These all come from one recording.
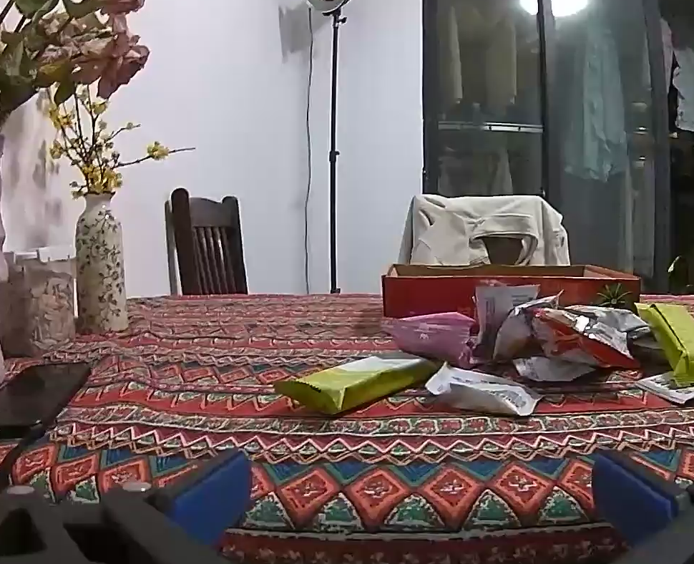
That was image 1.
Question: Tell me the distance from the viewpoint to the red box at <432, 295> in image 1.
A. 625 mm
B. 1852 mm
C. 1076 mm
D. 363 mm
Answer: A. 625 mm

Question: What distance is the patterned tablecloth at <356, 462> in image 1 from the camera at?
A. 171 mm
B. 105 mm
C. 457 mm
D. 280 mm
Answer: D. 280 mm

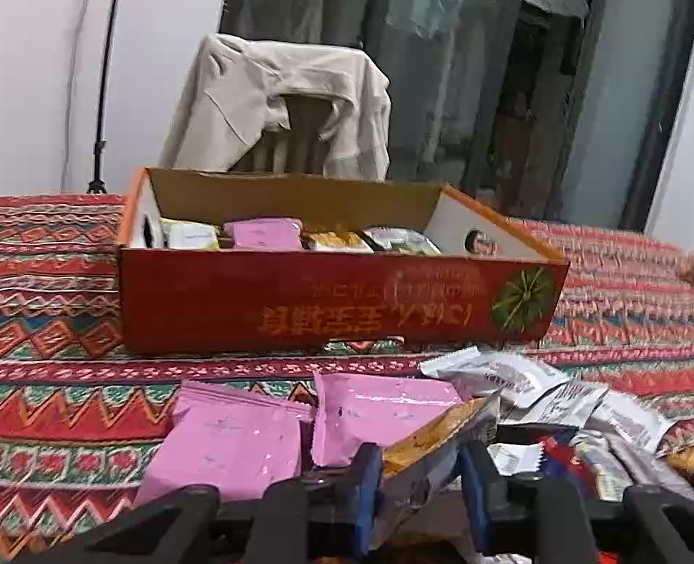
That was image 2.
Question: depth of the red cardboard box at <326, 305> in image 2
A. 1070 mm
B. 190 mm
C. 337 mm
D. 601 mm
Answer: C. 337 mm

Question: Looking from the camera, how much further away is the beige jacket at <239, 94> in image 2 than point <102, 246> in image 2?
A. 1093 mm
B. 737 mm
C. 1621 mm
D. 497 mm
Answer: B. 737 mm

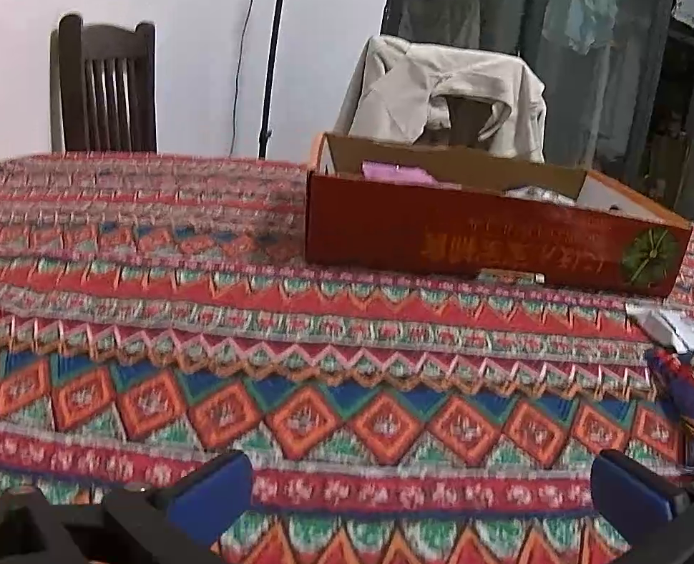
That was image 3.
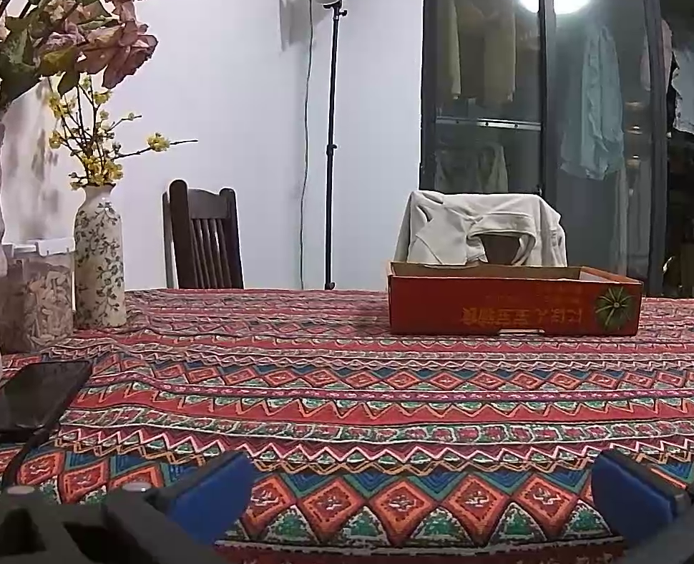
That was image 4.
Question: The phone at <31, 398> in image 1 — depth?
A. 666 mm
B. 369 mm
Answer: B. 369 mm

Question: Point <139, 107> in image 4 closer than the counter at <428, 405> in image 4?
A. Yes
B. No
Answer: B. No

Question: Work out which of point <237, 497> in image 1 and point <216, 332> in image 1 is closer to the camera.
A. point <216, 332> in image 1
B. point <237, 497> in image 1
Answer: B. point <237, 497> in image 1

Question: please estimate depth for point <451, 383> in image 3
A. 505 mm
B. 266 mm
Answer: B. 266 mm

